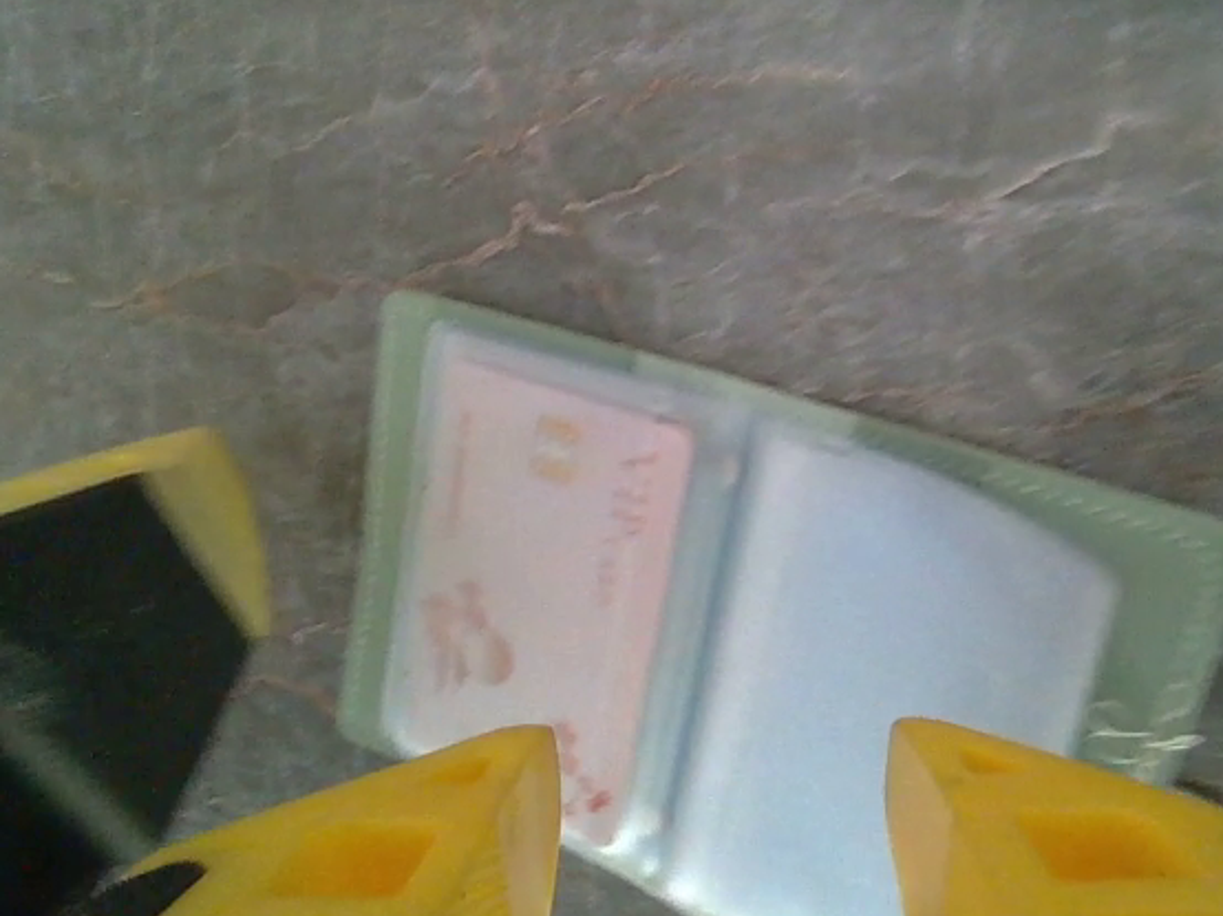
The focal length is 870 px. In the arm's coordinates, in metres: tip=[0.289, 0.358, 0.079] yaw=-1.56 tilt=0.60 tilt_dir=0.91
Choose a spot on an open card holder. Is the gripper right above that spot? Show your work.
Open card holder: at (773, 619)
Going straight down, the gripper lands at: (868, 628)
Offset right in the image ≈ -0.016 m
Offset up in the image ≈ -0.001 m
Image right, in the arm's axes = (cos(yaw), sin(yaw)) = (cos(-1.56), sin(-1.56)) = (0.011, -1.000)
Image up, in the arm's axes = (-sin(yaw), cos(yaw)) = (1.000, 0.011)
Move = offset right × image right + offset up × image up = -0.016 × (0.011, -1.000) + (-0.001) × (1.000, 0.011) = (-0.001, 0.016) m
Goal = tip + move = (0.289, 0.358) + (-0.001, 0.016) = (0.288, 0.374) m
Length of the move = √((-0.001)² + 0.016²) = 0.016 m
Lined up (within 0.02 m)? 0.016 < 0.02, so yes
